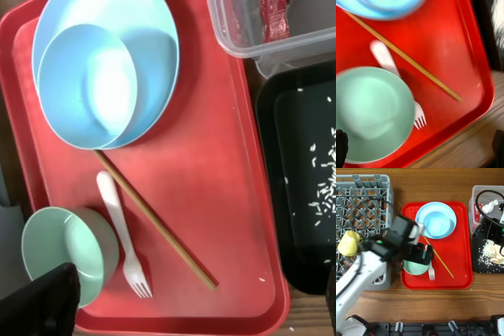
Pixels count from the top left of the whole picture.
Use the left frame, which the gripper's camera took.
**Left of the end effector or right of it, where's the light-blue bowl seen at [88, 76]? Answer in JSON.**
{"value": "left"}

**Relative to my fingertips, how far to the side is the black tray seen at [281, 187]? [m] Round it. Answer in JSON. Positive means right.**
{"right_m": 0.07}

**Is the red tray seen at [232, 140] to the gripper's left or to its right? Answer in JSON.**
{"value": "right"}

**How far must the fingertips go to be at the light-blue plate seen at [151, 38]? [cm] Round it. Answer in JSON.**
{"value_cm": 27}

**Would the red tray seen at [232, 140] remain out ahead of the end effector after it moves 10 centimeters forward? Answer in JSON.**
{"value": true}

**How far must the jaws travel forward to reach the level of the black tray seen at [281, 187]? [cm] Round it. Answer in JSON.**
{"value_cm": 18}

